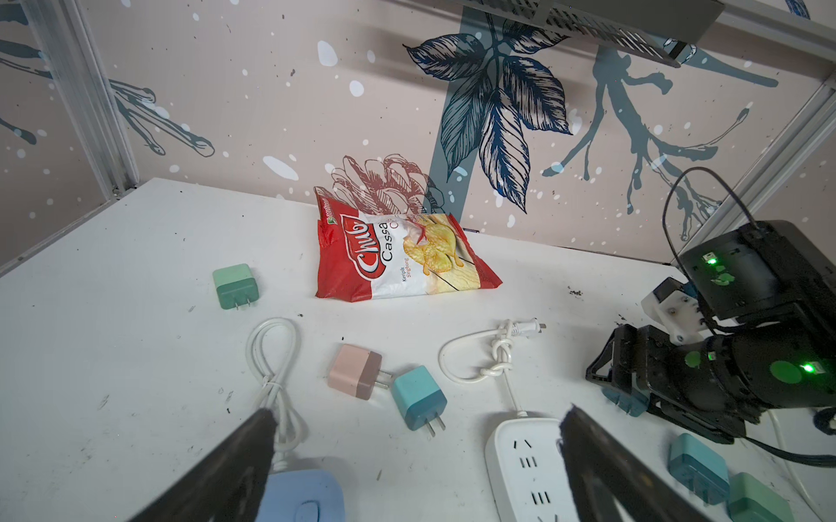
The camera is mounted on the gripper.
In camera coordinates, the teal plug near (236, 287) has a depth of 0.350 m.
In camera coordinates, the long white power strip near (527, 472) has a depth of 0.258 m.
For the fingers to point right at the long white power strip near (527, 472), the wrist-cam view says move down.
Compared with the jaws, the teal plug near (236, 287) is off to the left.
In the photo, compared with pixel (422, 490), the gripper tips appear higher.
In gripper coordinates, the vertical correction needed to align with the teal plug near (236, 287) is 0.102 m down.
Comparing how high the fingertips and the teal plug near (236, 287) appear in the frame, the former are lower.
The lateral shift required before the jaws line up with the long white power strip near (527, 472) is 0.099 m right.
